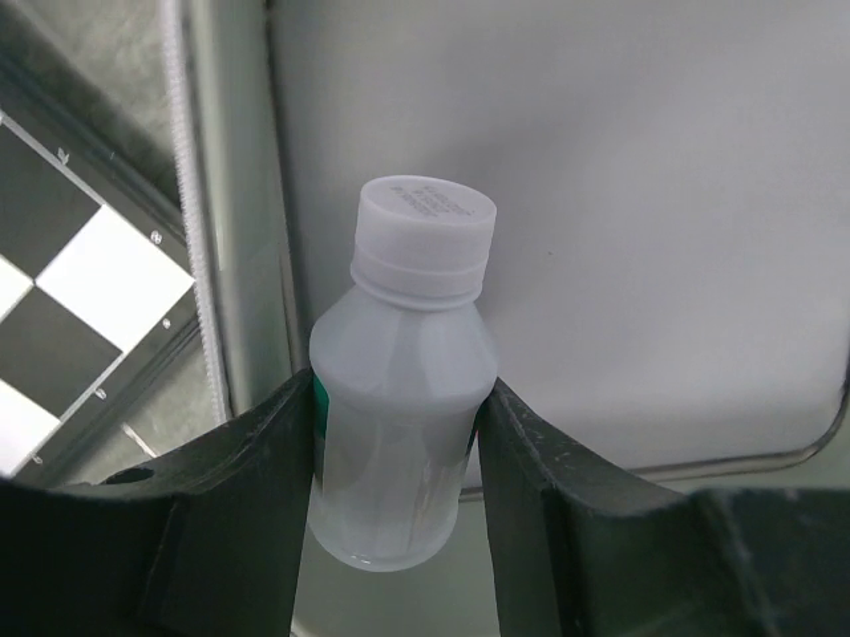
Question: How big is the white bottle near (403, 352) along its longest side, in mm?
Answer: about 99 mm

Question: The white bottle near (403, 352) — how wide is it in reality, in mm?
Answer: about 40 mm

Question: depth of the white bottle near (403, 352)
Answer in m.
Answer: about 0.108 m

